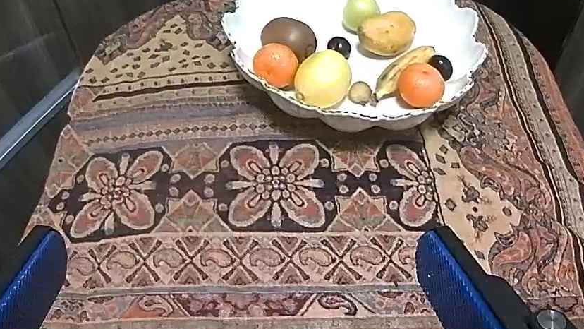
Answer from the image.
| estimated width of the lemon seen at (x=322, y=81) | 54mm |
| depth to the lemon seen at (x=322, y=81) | 410mm |
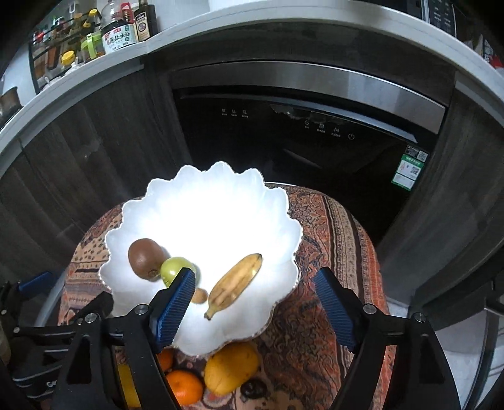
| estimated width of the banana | 30mm |
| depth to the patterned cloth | 172mm |
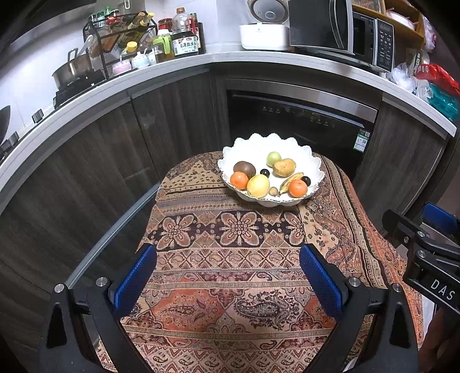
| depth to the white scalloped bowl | 544mm |
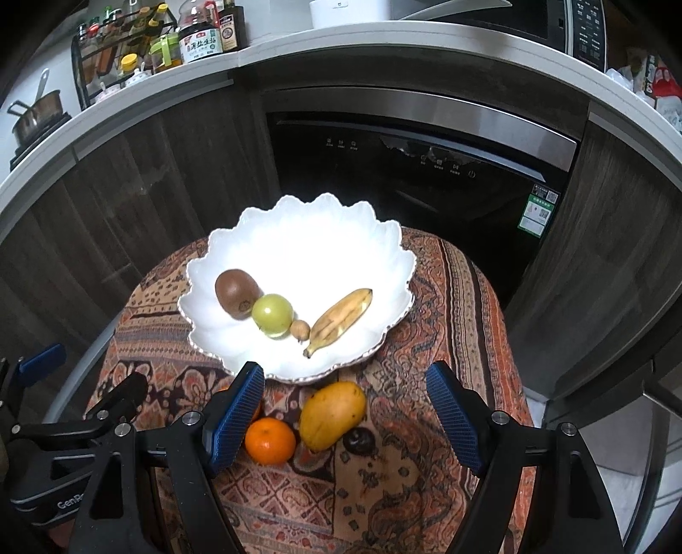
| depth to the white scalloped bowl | 379mm |
